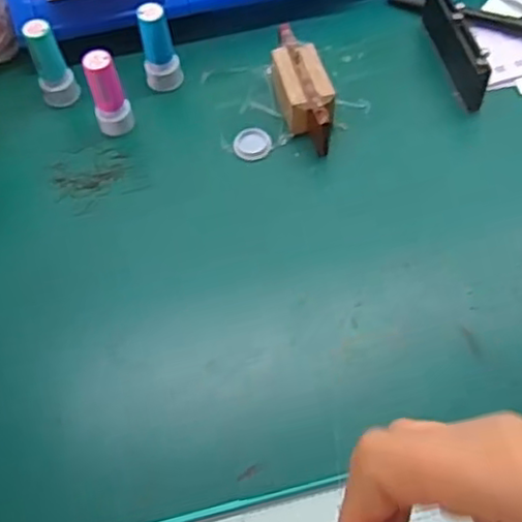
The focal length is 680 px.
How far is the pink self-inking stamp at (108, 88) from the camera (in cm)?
44.1
